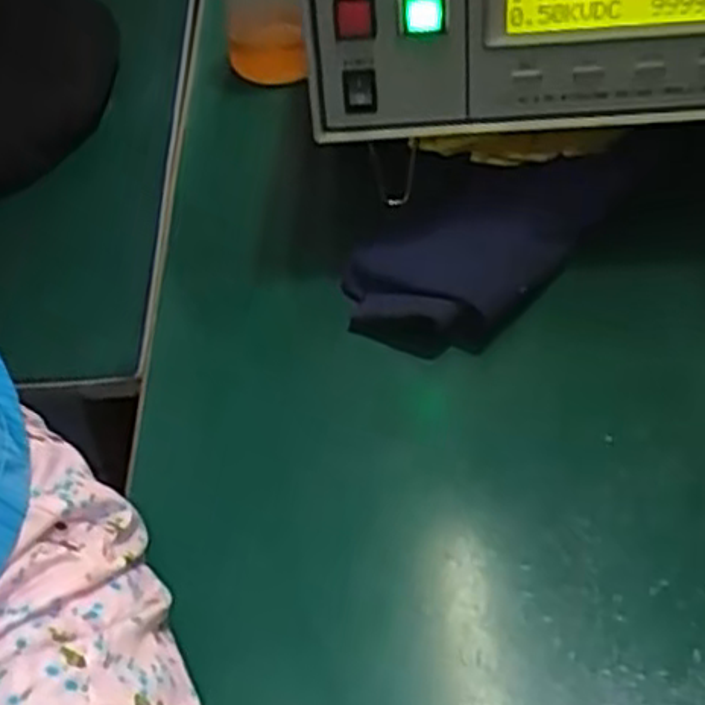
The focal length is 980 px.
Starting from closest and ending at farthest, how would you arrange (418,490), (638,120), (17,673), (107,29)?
1. (17,673)
2. (418,490)
3. (638,120)
4. (107,29)

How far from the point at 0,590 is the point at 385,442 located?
19.2 centimetres

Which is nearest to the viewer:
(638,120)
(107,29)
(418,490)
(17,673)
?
(17,673)

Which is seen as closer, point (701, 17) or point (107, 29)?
point (701, 17)

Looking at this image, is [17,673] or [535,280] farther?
[535,280]

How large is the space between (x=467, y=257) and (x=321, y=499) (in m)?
0.14

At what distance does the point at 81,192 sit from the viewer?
56.8 centimetres

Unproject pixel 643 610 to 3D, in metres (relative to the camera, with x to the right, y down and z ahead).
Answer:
(0.105, 0.093, 0.366)

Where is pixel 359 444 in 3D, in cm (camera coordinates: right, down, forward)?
(0.3, 4.2, 44.8)

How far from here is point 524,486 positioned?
410mm

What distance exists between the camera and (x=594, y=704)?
34.3 centimetres

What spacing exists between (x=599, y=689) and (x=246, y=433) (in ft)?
0.69

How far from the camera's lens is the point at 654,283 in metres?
0.50

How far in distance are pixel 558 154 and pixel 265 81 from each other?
23.2 centimetres

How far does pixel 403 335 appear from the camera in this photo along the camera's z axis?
1.535 ft

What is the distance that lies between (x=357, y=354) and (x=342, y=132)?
107mm

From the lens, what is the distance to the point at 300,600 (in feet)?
1.28

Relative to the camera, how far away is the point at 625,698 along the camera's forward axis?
343mm

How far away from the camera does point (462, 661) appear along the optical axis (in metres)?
0.35

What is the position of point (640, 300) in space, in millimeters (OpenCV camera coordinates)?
(144, -27, 502)

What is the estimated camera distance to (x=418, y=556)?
388 millimetres

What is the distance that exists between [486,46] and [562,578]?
0.24m

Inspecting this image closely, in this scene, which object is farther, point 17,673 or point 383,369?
point 383,369
